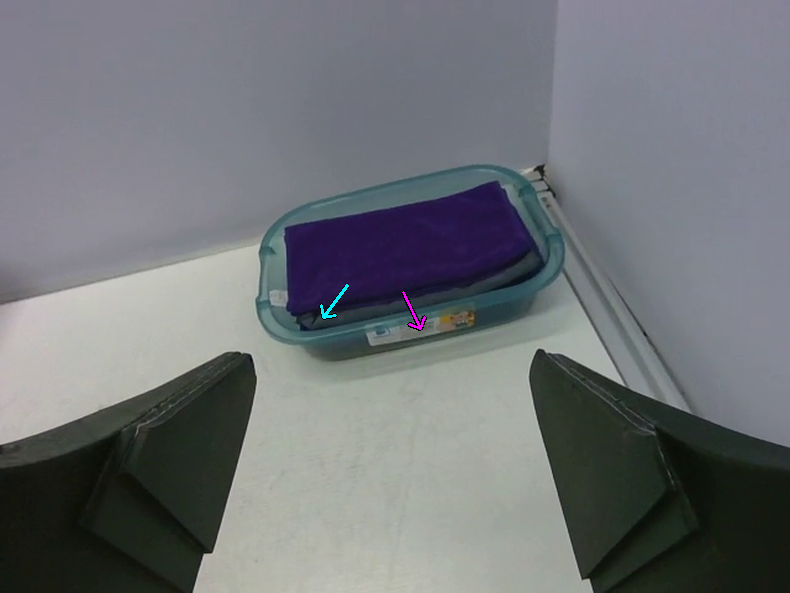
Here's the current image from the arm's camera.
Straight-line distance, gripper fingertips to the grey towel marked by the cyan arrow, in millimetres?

~413 mm

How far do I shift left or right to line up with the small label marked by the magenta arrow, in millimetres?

34 mm to the right

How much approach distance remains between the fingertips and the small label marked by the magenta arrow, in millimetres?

~244 mm

